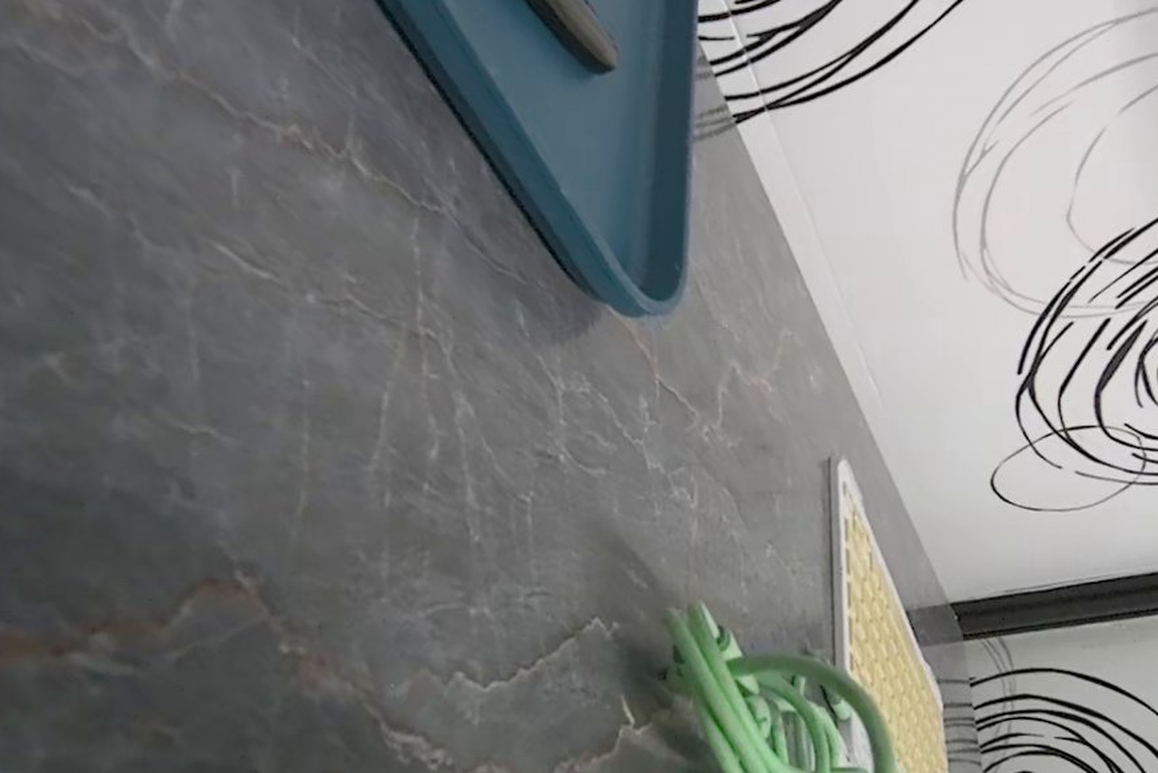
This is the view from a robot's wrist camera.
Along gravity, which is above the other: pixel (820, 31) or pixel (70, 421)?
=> pixel (820, 31)
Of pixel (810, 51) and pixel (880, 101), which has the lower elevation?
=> pixel (810, 51)
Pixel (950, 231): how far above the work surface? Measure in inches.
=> around 2.9 in
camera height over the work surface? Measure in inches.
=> around 3.4 in
